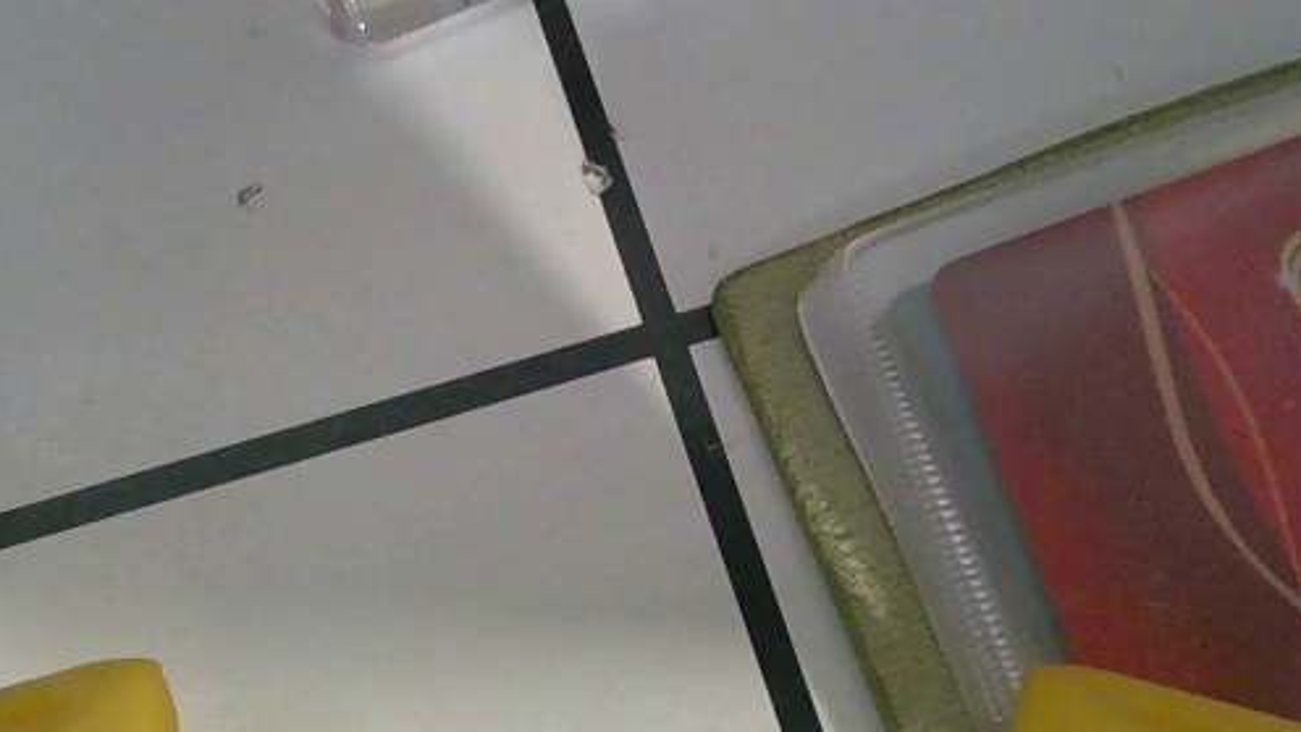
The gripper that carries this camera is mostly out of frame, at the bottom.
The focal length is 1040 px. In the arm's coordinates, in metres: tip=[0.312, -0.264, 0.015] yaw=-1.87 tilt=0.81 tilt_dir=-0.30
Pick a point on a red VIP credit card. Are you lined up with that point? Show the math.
Red VIP credit card: pixel (1192, 358)
Spot straight below the gripper: (592, 717)
Gap right in the image ≈ 0.060 m
Gap up in the image ≈ 0.034 m
Image right, in the arm's axes = (cos(yaw), sin(yaw)) = (cos(-1.87), sin(-1.87)) = (-0.295, -0.956)
Image up, in the arm's axes = (-sin(yaw), cos(yaw)) = (0.956, -0.295)
Move = gap right * image right + gap up * image up = 0.060 * (-0.295, -0.956) + 0.034 * (0.956, -0.295) = (0.015, -0.067) m
New position = tip + move = (0.312, -0.264) + (0.015, -0.067) = (0.327, -0.331) m
Distance to move = sqrt(0.015^2 + (-0.067)^2) = 0.069 m
Lined up (within 0.02 m)? 0.069 >= 0.02, so no
